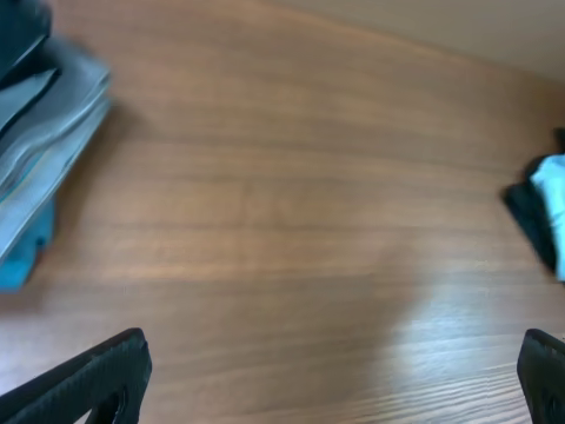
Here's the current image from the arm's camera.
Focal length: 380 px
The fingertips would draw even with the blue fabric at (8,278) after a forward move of 16.1 centimetres.
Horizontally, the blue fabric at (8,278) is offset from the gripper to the left.
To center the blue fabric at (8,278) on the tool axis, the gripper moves 24.6 centimetres to the left and 9.6 centimetres down.
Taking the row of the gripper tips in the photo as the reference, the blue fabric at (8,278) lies above it.
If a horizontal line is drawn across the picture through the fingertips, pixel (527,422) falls below it.
